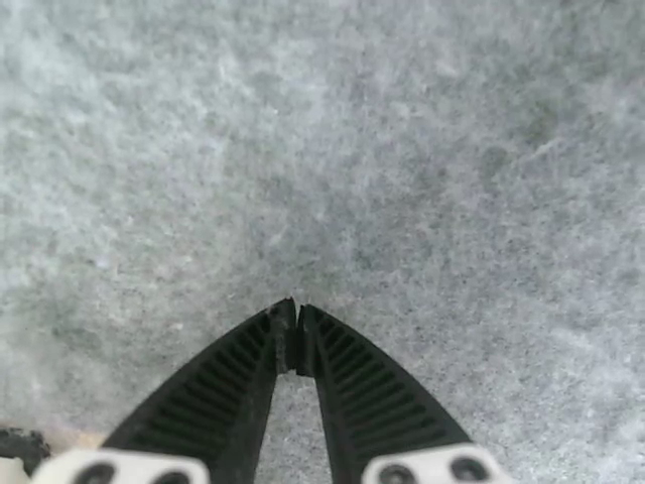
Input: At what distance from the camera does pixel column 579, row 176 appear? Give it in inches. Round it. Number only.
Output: 5
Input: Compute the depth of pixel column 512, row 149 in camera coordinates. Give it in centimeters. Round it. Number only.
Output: 12
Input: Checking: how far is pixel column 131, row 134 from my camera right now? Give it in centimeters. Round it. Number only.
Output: 11
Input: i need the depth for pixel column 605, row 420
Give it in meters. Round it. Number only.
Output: 0.15
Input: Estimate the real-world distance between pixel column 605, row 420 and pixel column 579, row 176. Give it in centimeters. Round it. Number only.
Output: 8
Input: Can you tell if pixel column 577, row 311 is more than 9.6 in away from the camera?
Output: no
